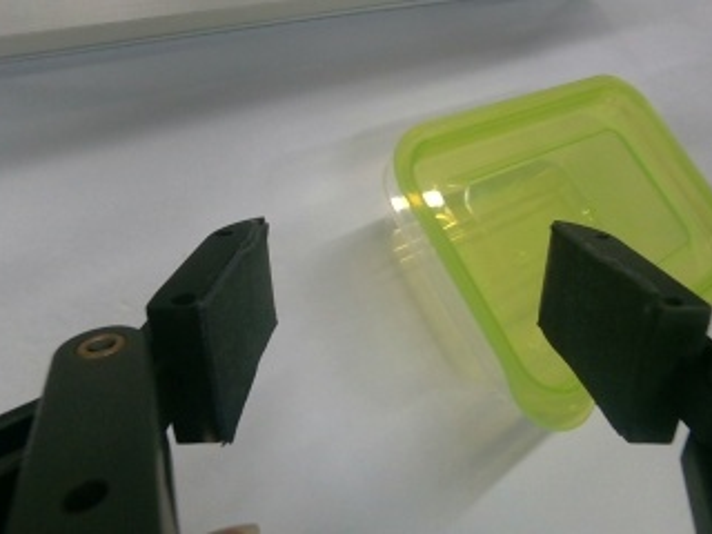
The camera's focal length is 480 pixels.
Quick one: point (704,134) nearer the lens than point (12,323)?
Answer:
No.
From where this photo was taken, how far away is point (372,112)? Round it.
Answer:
Roughly 0.23 m.
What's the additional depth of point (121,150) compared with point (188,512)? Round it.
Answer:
Roughly 0.04 m.
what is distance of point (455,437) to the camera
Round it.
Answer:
Roughly 0.18 m.
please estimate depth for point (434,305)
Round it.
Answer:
Roughly 0.20 m.
